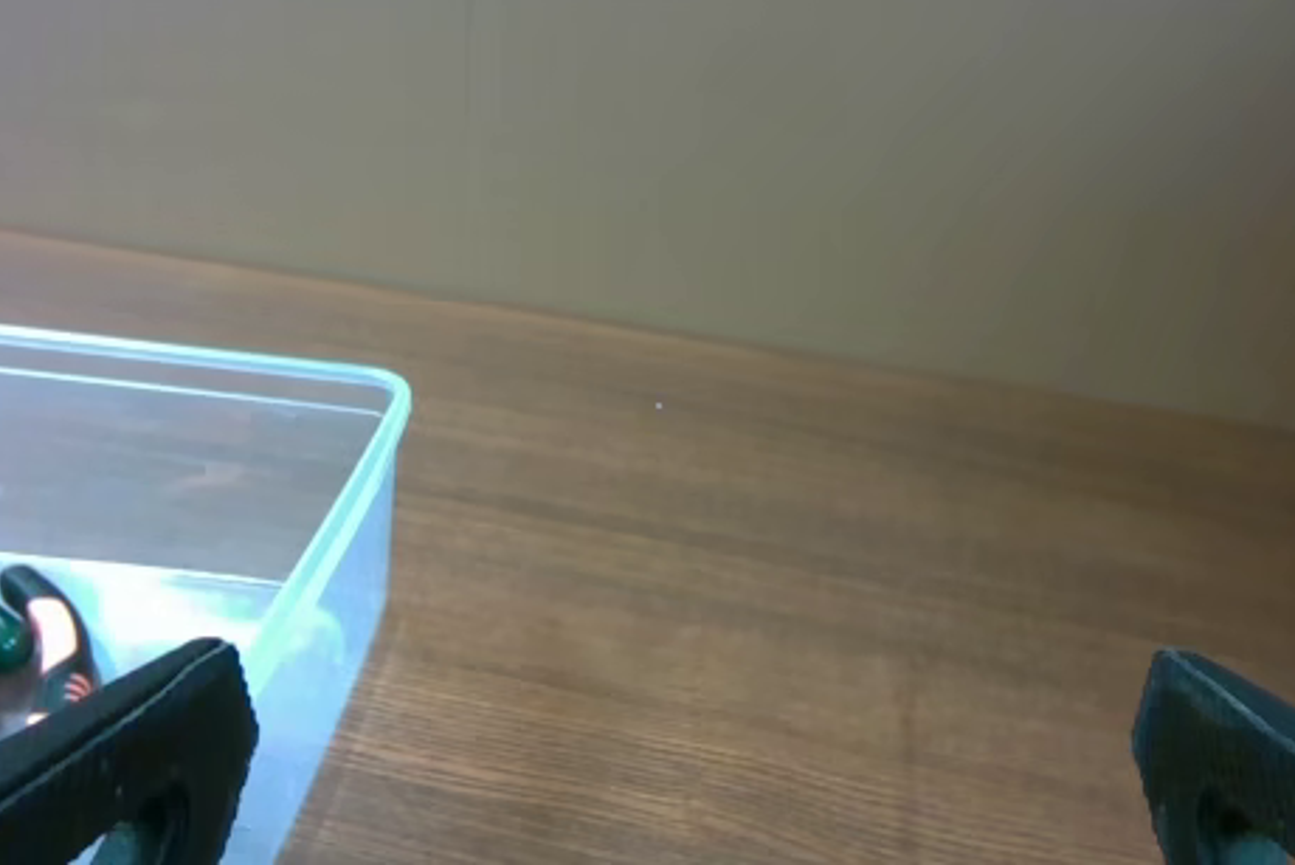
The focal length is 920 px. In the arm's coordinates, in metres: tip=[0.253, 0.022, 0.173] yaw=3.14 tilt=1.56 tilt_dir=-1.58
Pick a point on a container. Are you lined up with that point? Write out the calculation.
Container: at (159, 469)
Spot straight below the gripper: below the image
Gap right in the image ≈ -0.185 m
Gap up in the image ≈ 0.219 m
Image right, in the arm's axes = (cos(yaw), sin(yaw)) = (cos(3.14), sin(3.14)) = (-1.000, 0.002)
Image up, in the arm's axes = (-sin(yaw), cos(yaw)) = (-0.002, -1.000)
Move = gap right × image right + gap up × image up = -0.185 × (-1.000, 0.002) + 0.219 × (-0.002, -1.000) = (0.185, -0.219) m
Goal = tip + move = (0.253, 0.022) + (0.185, -0.219) = (0.438, -0.197) m
Distance to move = √(0.185² + (-0.219)²) = 0.287 m
Lined up (within 0.02 m)? 0.287 ≥ 0.02, so no
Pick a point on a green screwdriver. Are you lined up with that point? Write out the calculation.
Green screwdriver: at (4, 649)
Spot straight below the gripper: below the image
Gap right in the image ≈ -0.209 m
Gap up in the image ≈ 0.159 m
Image right, in the arm's axes = (cos(yaw), sin(yaw)) = (cos(3.14), sin(3.14)) = (-1.000, 0.002)
Image up, in the arm's axes = (-sin(yaw), cos(yaw)) = (-0.002, -1.000)
Move = gap right × image right + gap up × image up = -0.209 × (-1.000, 0.002) + 0.159 × (-0.002, -1.000) = (0.209, -0.159) m
Goal = tip + move = (0.253, 0.022) + (0.209, -0.159) = (0.462, -0.137) m
Distance to move = √(0.209² + (-0.159)²) = 0.263 m
Lined up (within 0.02 m)? 0.263 ≥ 0.02, so no
